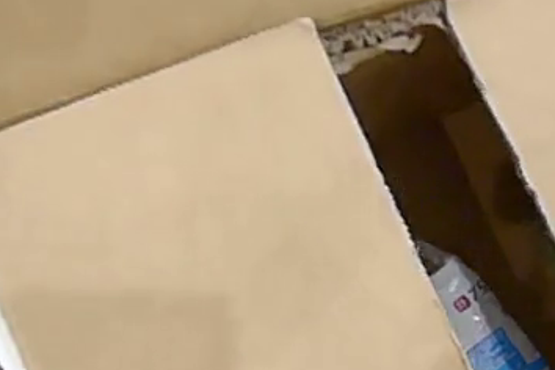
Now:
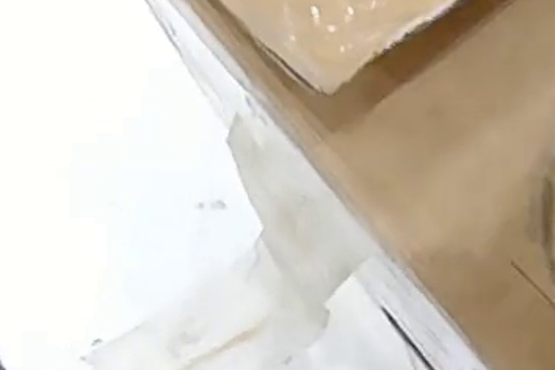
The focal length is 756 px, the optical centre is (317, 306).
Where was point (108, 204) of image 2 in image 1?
out of view
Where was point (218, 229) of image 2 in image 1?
out of view
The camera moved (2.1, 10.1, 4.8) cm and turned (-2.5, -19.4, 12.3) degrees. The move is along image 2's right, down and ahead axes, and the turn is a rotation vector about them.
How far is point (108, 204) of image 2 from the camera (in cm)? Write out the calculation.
Same point in image 1: out of view, so can't triangulate
Depth ≈ 35.0 cm
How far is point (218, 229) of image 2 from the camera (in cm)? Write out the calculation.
Same point in image 1: out of view, so can't triangulate
Depth ≈ 34.2 cm
